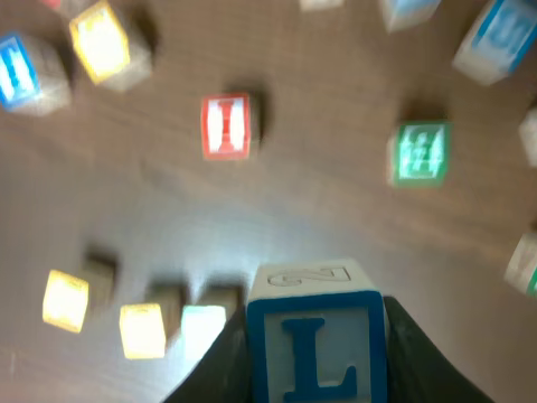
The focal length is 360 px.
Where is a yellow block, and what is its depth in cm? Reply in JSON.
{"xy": [68, 289], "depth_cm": 25.0}
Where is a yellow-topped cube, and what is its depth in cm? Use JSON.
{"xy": [140, 317], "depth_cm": 24.7}
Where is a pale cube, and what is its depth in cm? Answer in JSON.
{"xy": [314, 307], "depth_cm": 8.0}
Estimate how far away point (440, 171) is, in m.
0.219
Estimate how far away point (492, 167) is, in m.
0.245
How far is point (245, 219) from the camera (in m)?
0.264
